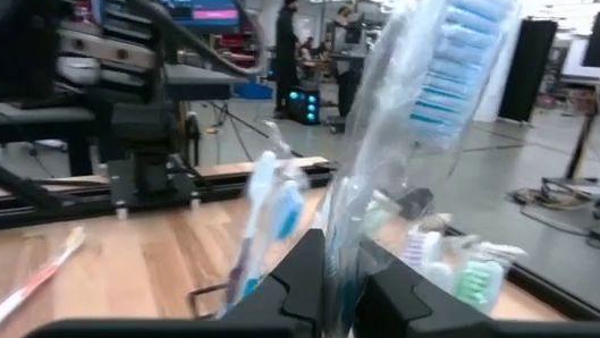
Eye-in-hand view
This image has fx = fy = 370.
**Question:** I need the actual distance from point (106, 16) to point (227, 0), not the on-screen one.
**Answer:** Approx. 29.5 in

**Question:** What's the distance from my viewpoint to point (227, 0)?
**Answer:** Approx. 34.8 in

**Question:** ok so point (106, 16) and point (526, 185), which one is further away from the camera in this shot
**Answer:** Point (526, 185)

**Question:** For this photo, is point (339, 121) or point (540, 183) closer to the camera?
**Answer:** Point (540, 183)

